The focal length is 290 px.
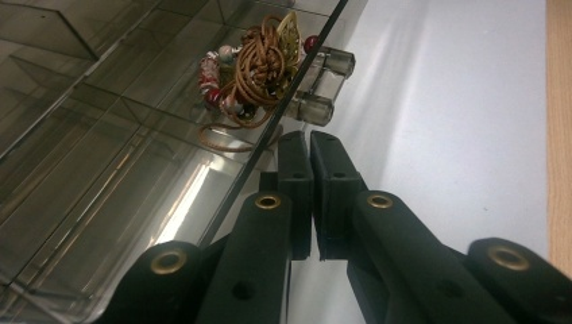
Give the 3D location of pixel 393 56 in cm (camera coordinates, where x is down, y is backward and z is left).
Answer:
(-6.7, -18.3, -6.7)

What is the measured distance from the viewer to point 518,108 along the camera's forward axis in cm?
15.2

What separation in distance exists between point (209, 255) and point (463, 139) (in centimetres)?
13.9

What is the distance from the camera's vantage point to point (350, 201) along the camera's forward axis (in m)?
0.077

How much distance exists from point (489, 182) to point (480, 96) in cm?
5.4

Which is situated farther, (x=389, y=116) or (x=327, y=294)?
(x=389, y=116)

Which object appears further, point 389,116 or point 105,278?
point 389,116

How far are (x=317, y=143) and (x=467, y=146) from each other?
0.093 meters

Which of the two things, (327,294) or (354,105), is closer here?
(327,294)

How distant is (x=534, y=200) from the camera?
0.127 meters

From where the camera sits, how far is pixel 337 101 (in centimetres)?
16.9

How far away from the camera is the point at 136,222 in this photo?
0.140 meters

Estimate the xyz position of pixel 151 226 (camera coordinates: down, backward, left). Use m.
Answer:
(0.031, -0.140, 0.065)

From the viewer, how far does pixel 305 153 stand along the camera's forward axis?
0.091 metres

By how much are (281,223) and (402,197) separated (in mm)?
89

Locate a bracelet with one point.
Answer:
(250,66)

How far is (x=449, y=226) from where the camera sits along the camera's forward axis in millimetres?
126

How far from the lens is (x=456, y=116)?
6.07 inches
